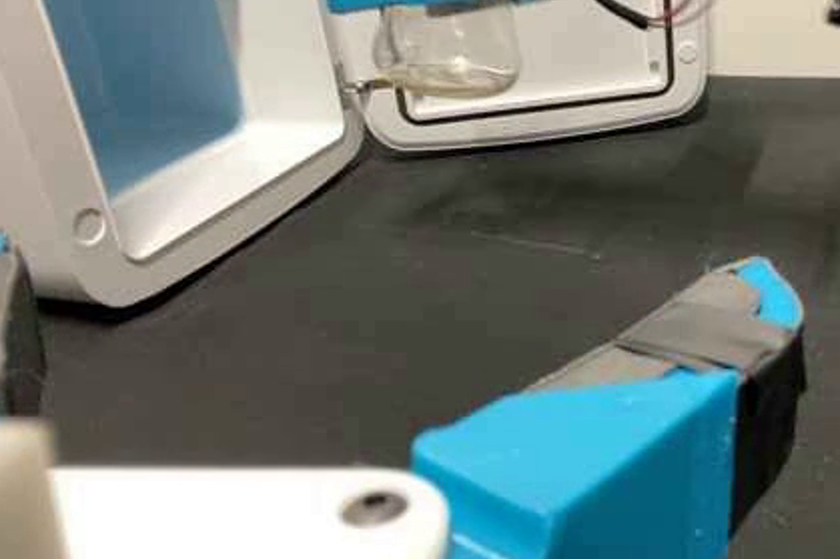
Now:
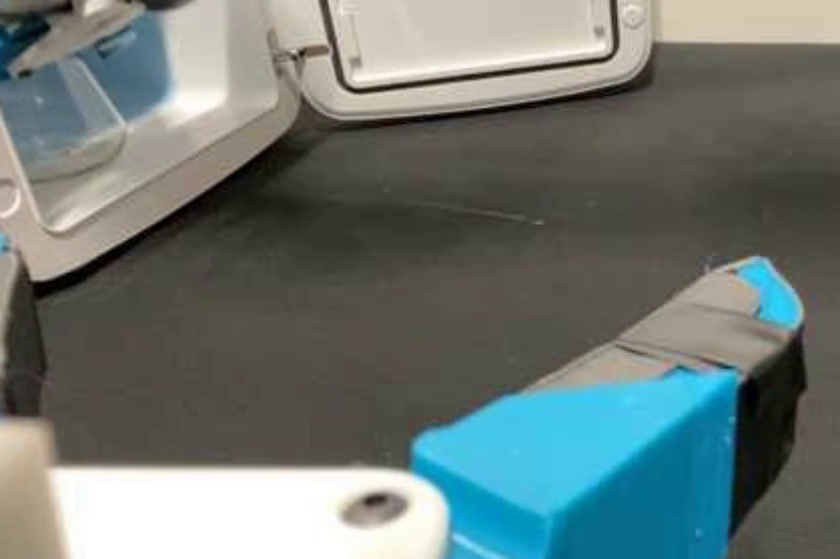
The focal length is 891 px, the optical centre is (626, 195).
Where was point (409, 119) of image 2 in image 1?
[468, 150]
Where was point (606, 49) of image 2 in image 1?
[661, 82]
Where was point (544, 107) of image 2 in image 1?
[597, 139]
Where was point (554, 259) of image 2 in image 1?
[604, 292]
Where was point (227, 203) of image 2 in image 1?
[294, 231]
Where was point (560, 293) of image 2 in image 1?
[609, 327]
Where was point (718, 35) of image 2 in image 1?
[771, 67]
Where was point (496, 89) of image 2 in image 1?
[551, 121]
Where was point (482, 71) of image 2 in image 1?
[538, 104]
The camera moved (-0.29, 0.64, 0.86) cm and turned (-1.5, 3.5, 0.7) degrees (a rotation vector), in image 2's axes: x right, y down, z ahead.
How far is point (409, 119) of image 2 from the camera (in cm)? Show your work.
Same point in image 1: (468, 150)
Lens distortion: small
With the camera's turn undone = (468, 150) rotated by (1.5, -3.5, -0.7) degrees = (410, 128)
Parallax in y = 128 - 119 = 9 px, too small to triangulate
Depth ≈ 67.8 cm
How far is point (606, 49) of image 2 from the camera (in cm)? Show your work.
Same point in image 1: (661, 82)
Lens distortion: small
With the camera's turn undone = (661, 82) rotated by (1.5, -3.5, -0.7) degrees = (605, 58)
Parallax in y = 58 - 49 = 9 px, too small to triangulate
Depth ≈ 68.9 cm
